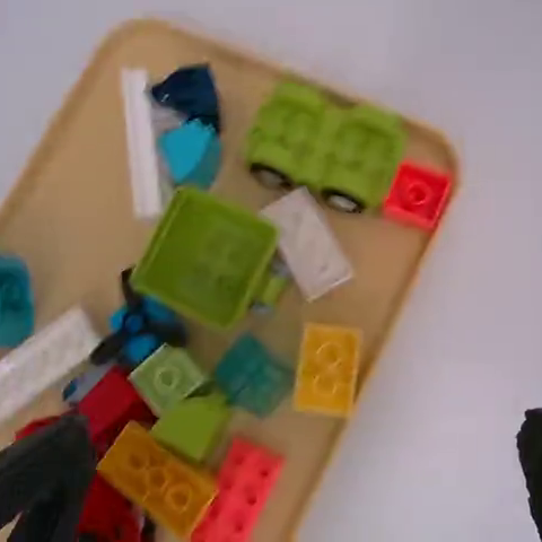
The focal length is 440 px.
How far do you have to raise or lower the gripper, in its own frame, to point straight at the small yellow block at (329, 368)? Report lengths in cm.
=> down by 8.2cm
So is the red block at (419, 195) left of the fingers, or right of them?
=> right
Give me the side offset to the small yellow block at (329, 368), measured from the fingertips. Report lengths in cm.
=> right by 1.3cm
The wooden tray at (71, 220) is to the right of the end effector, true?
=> no
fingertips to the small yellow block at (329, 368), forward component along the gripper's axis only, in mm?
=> approx. 127mm
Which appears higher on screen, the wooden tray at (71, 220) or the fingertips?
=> the wooden tray at (71, 220)
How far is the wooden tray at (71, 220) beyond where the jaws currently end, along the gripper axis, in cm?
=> approx. 21.7cm
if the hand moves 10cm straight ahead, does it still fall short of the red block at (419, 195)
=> yes
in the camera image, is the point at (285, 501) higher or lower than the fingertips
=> lower
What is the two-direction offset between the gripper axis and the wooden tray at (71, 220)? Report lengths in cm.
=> left by 16.1cm, then down by 2.6cm
